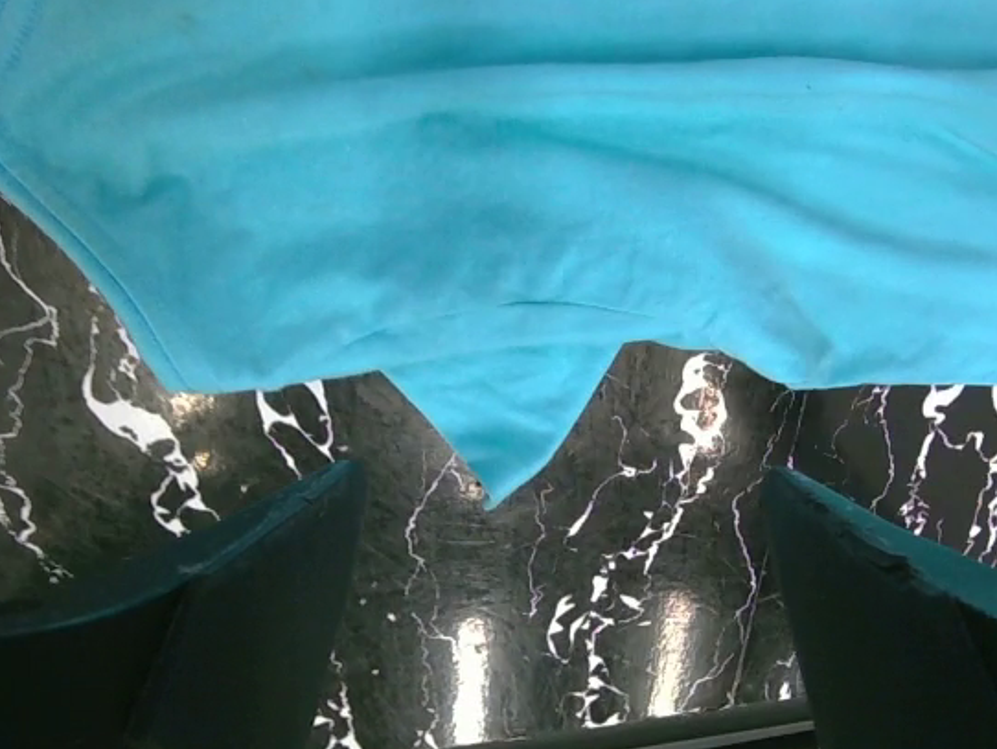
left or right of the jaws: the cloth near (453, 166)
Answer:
left
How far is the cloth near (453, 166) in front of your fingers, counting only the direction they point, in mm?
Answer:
132 millimetres
